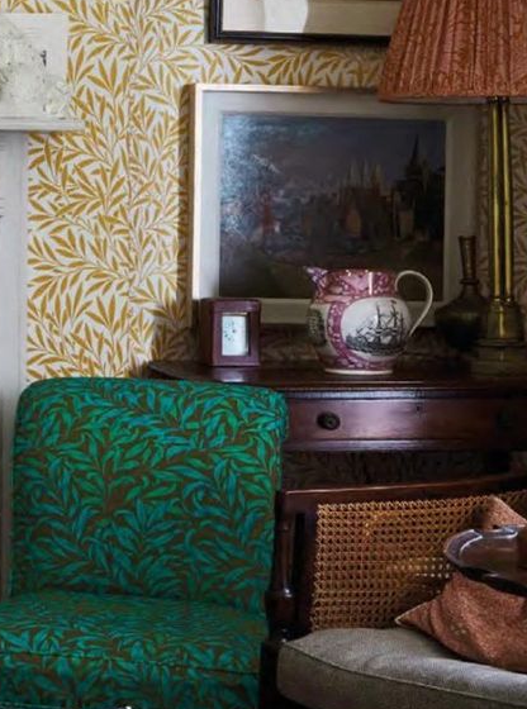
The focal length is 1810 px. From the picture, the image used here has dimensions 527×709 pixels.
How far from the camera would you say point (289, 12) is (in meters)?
4.07

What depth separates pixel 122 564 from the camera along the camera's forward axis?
3.41 meters

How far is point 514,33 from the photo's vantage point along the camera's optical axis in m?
3.61

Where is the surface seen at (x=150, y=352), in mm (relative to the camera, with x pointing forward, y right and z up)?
(3978, -247, 4)

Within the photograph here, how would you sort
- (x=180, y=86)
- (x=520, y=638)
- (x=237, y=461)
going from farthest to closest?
1. (x=180, y=86)
2. (x=237, y=461)
3. (x=520, y=638)

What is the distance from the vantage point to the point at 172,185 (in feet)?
13.4

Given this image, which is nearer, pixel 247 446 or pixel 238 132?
pixel 247 446

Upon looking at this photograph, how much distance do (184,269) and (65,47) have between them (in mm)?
564

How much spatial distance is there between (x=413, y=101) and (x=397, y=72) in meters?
0.27

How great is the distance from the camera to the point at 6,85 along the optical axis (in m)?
3.71

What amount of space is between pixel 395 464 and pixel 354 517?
47.8 inches

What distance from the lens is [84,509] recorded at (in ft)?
11.2

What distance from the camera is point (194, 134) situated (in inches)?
160

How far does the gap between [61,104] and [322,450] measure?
0.90m

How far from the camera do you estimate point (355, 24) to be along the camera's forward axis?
409cm

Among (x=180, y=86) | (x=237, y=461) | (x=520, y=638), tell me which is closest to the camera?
(x=520, y=638)

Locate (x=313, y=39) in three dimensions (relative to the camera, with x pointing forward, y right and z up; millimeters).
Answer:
(4077, 112, 701)

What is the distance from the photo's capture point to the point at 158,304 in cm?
405

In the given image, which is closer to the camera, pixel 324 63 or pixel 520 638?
pixel 520 638

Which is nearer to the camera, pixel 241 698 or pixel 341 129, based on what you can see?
pixel 241 698

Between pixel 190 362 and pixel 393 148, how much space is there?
0.69m

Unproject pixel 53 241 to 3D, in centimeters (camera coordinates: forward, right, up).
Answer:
(386, -44, 24)

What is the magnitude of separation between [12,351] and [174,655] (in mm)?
1049
